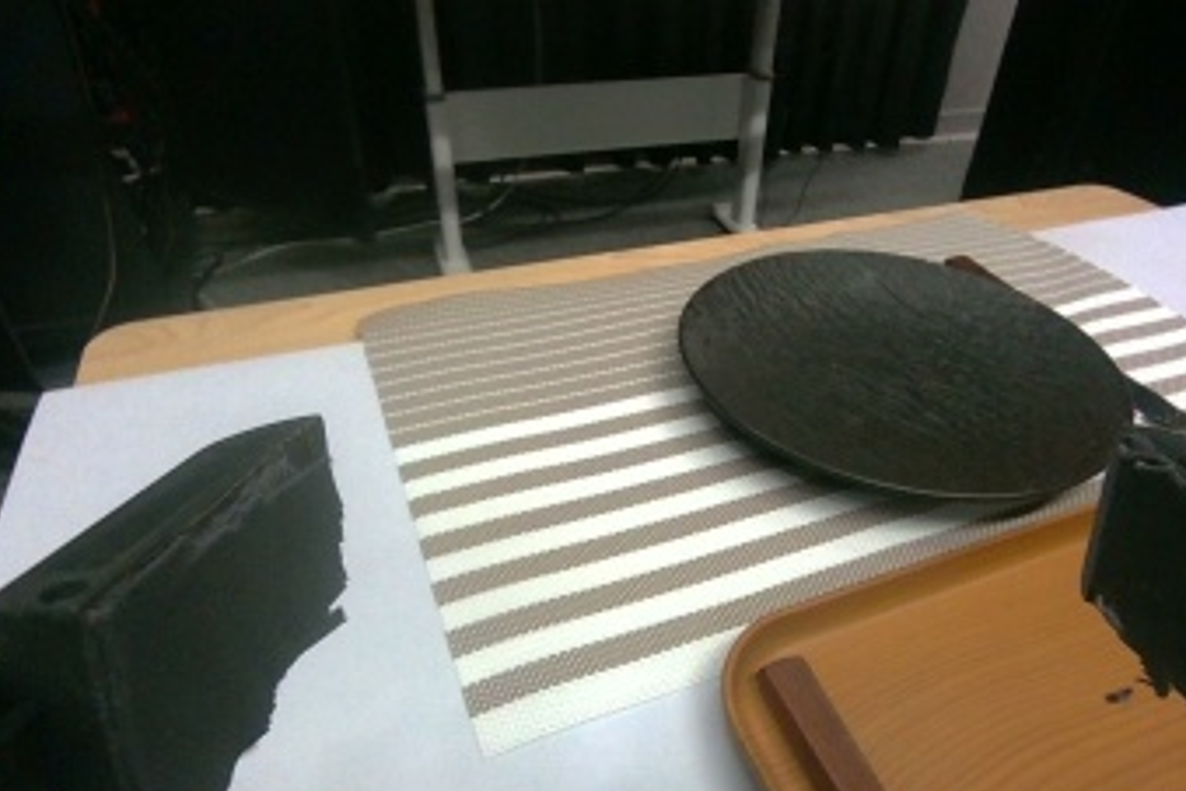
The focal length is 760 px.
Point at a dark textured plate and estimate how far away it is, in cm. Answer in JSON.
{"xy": [893, 372], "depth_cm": 37.4}
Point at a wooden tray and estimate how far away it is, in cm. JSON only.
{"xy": [1012, 733], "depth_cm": 22.9}
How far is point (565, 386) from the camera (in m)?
0.369
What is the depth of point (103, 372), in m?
0.400
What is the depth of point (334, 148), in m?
1.569
